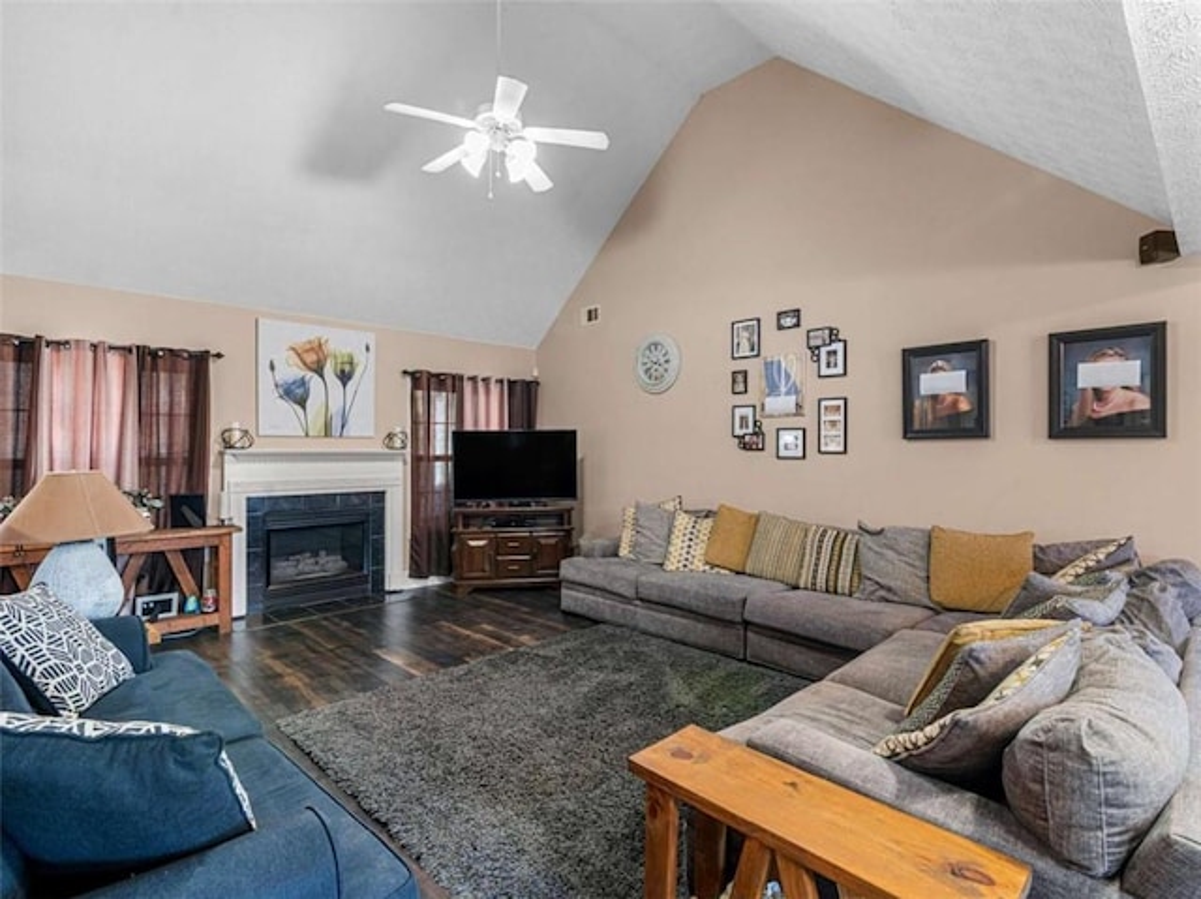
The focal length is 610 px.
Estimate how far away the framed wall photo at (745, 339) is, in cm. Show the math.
Edges: (745, 319), (745, 359)
True size: about 32.4 cm
Size in pixels = 359 - 319 = 40 px
Depth = focal length * true size / size in pixels = 610 * 32.4 / 40 = 494.1 cm
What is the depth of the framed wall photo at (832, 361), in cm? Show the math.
Edges: (834, 340), (834, 377)
True size: about 26.7 cm
Size in pixels = 377 - 340 = 37 px
Depth = focal length * true size / size in pixels = 610 * 26.7 / 37 = 440.2 cm
